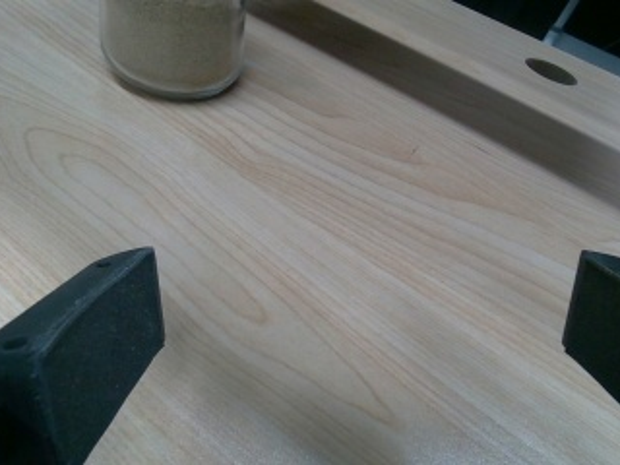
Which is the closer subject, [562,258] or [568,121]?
[562,258]

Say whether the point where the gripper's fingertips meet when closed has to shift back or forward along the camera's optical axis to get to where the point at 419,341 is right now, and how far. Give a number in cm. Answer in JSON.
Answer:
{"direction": "back", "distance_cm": 2.5}

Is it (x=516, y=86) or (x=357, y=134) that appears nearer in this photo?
(x=357, y=134)

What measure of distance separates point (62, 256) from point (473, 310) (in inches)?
3.45

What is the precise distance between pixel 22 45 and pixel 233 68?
64mm

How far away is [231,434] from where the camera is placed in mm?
67

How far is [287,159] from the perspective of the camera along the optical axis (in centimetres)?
12.1

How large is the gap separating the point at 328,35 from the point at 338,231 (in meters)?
0.13

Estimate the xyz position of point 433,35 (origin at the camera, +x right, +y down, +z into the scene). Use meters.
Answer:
(0.067, -0.108, 0.227)

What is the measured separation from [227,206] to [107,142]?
3.7 cm

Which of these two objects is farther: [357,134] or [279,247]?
[357,134]

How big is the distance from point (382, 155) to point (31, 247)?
9.5 cm

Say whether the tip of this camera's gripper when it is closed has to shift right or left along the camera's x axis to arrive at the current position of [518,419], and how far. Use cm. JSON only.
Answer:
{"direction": "right", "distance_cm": 2.7}

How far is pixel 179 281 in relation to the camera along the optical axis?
0.279 feet

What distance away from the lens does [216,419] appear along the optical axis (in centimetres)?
6.8

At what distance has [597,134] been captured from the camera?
18.2cm

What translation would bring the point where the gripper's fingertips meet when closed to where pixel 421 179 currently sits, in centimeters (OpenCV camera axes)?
(2.1, -2.3, 1.6)

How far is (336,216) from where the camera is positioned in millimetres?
108

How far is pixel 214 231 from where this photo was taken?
0.315 ft

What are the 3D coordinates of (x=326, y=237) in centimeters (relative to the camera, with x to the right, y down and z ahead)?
(0.4, 0.1, 10.2)

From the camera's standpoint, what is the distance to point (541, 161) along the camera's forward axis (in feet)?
0.50

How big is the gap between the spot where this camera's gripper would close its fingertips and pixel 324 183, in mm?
23

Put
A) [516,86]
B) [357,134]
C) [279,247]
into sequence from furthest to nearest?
[516,86], [357,134], [279,247]

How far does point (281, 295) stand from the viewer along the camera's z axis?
0.09m

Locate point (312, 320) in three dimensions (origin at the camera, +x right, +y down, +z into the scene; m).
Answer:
(0.001, 0.018, 0.085)

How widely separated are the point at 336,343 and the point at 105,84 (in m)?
0.10

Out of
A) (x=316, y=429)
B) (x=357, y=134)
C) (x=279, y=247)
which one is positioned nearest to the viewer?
(x=316, y=429)
